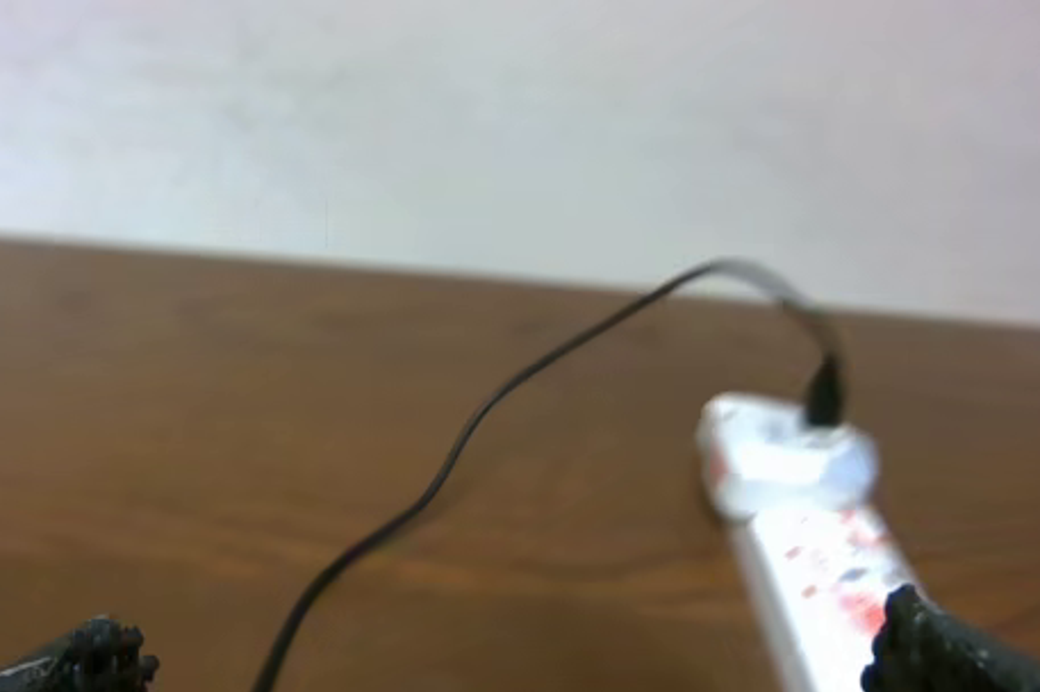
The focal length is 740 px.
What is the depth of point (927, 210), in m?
0.568
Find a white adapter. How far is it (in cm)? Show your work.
Position in the image: (788, 470)
Edges: (751, 595), (896, 547)
Size in pixels = sqrt((896 - 751)^2 + (595 - 547)^2) = 153 px
True size ≈ 7.0 cm
Distance from the camera = focal length * true size / size in pixels = 740 * 7.0 / 153 = 33.9 cm
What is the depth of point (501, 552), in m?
0.342
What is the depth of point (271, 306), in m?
0.547
